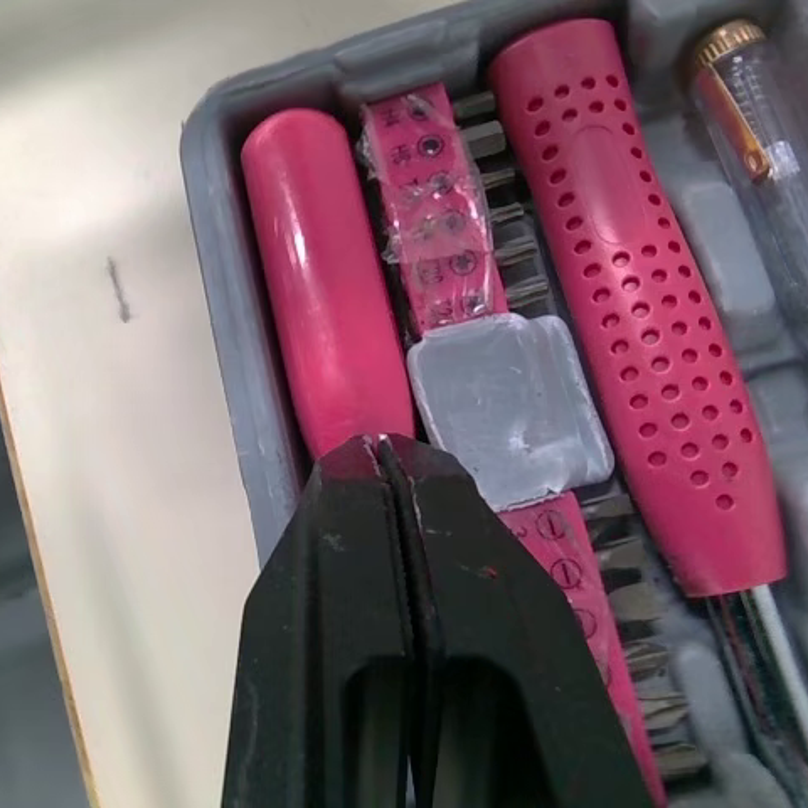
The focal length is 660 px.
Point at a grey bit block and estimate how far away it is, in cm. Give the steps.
Position in the image: (507, 409)
Edges: (477, 320), (539, 500)
Size in pixels = √((539 − 477)² + (500 − 320)²) = 190 px
Real size ≈ 3.1 cm
Distance = focal length × real size / size in pixels = 660 × 3.1 / 190 = 10.8 cm
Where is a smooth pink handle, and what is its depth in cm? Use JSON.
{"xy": [315, 287], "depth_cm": 11.4}
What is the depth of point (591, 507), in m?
0.108
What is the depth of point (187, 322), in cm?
14.0
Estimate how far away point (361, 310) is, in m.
0.113
